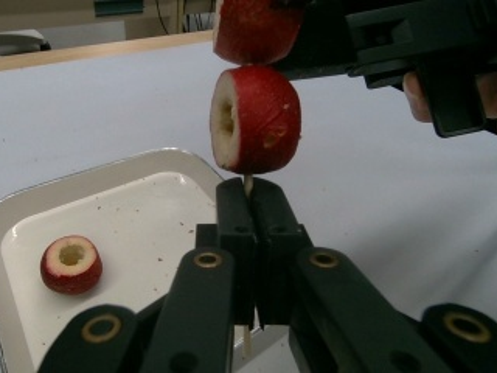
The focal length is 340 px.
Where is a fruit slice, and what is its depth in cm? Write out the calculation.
Position in the image: (70, 264)
Endpoints: (61, 238), (79, 292)
Span in pixels = sqrt((79 - 61)^2 + (292 - 238)^2) = 57 px
Real span: about 3.1 cm
Distance = focal length * real span / span in pixels = 340 * 3.1 / 57 = 18.5 cm
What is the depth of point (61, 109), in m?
0.320
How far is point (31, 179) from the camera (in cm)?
24.7
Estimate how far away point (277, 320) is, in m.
0.077
